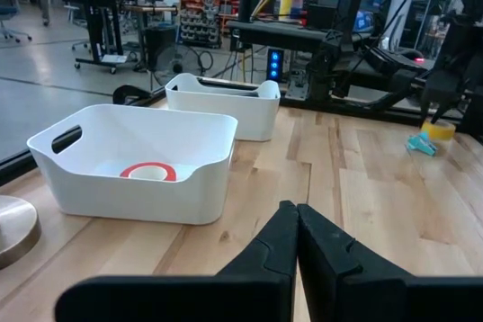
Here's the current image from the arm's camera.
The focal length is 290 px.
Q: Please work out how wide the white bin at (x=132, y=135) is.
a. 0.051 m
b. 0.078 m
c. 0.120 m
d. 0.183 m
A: d. 0.183 m
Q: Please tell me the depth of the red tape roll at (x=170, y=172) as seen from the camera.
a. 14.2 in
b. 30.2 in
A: a. 14.2 in
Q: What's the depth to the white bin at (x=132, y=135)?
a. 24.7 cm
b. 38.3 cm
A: b. 38.3 cm
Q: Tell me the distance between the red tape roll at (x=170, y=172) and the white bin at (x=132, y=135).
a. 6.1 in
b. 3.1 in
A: b. 3.1 in
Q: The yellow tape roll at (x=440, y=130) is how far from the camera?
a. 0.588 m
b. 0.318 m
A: a. 0.588 m
